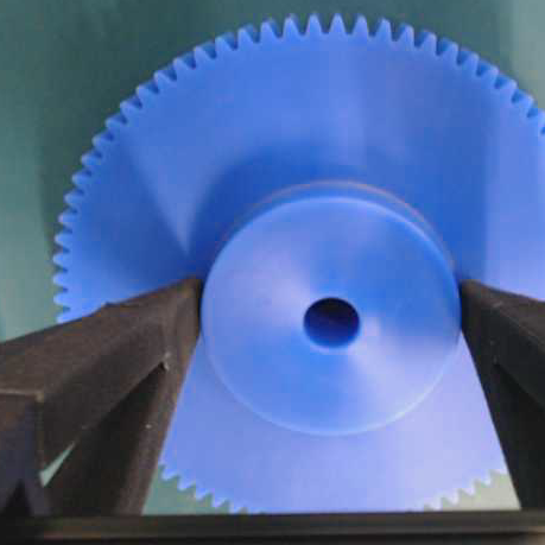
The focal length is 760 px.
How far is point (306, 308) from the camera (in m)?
0.170
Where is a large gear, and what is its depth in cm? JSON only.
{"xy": [336, 171], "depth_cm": 16.6}
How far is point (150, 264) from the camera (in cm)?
17.3
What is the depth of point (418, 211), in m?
0.170
